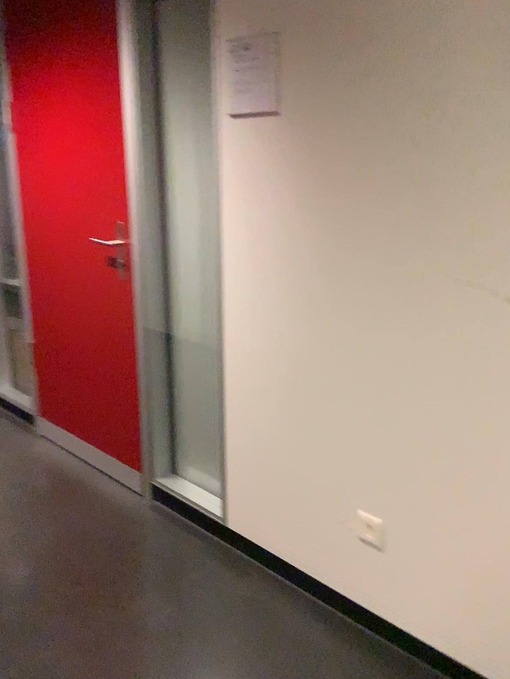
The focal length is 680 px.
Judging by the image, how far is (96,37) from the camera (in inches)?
99.1

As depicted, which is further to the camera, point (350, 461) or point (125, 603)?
point (125, 603)

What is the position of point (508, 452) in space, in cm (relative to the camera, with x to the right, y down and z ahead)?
(59, 26, 158)

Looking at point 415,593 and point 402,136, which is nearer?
point 402,136

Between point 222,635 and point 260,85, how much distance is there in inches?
63.1

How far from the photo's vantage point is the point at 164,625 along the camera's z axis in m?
2.08

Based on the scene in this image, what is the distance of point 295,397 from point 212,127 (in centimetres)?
95

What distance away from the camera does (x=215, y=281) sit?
2.45m

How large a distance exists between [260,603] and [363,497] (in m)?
0.53

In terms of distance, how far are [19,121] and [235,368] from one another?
5.57 ft

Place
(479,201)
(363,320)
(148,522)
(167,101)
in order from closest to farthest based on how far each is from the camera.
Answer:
(479,201), (363,320), (167,101), (148,522)

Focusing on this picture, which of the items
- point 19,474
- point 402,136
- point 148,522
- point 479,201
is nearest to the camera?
point 479,201

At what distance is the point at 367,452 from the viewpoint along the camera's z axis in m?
1.91

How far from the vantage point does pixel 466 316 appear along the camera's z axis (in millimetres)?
1603

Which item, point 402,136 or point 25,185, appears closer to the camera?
point 402,136

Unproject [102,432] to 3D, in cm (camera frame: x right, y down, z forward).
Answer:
(-67, 41, 305)

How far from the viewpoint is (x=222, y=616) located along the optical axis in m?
2.12

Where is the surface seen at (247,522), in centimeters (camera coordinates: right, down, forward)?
(-2, 64, 240)

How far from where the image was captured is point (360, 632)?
2.05m

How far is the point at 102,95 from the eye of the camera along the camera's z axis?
2.56 meters

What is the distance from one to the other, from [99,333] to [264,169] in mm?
1227

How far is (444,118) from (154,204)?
4.20 ft

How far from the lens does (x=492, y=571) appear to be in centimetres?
168
